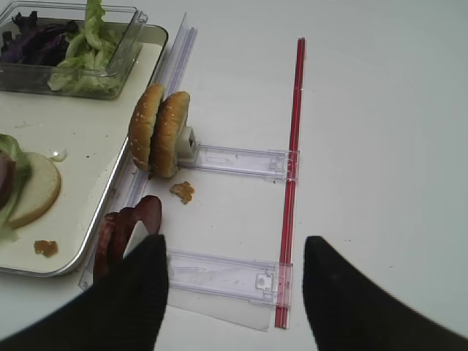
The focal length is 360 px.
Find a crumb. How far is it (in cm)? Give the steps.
Location: (182, 191)
Edges: (175, 184), (192, 198)
Span in the image = √((192 - 175)² + (198 - 184)²) = 22 px
Actual span ≈ 2.5 cm
Depth = focal length × actual span / span in the image = 360 × 2.5 / 22 = 40.9 cm
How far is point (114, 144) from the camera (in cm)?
41.9
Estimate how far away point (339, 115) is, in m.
0.441
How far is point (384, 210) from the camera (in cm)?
36.6
